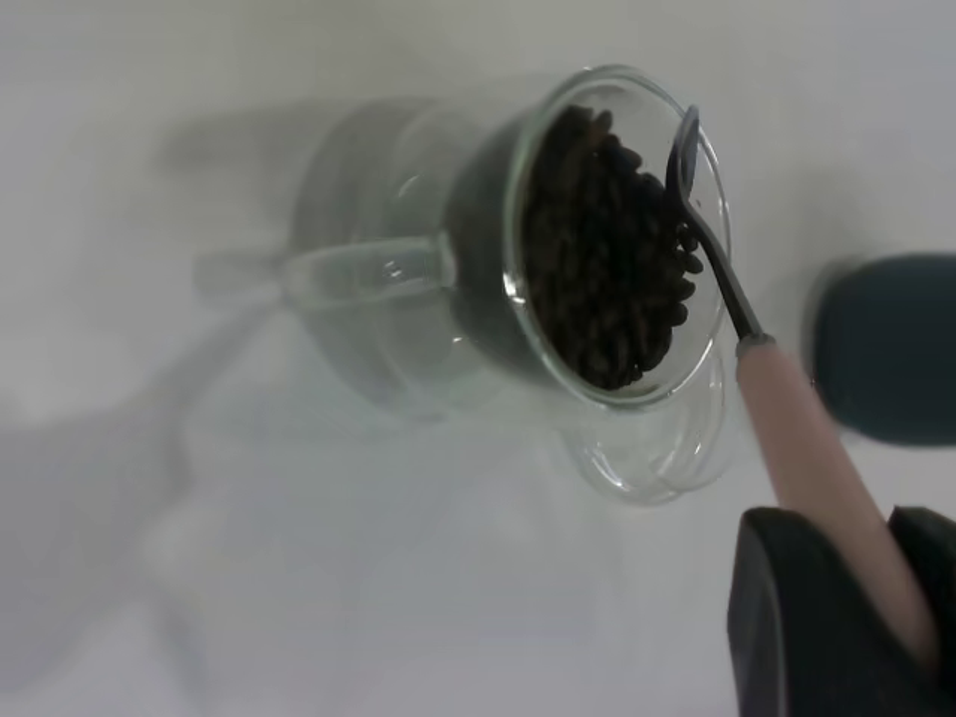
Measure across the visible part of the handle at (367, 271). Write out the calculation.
True span ≈ 1.9 cm
Opposite edges: (363, 242), (372, 301)
Apparent span = √((372 - 363)² + (301 - 242)²) = 60 px
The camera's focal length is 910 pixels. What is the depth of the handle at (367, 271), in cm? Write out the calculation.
Distance from the camera = focal length × true span / apparent span = 910 × 1.9 / 60 = 28.8 cm
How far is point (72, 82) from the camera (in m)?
0.235
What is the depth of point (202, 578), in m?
0.252
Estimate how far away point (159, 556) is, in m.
0.244
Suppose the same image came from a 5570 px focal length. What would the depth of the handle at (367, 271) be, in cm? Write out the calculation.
Distance from the camera = focal length × true span / apparent span = 5570 × 1.9 / 60 = 176.4 cm
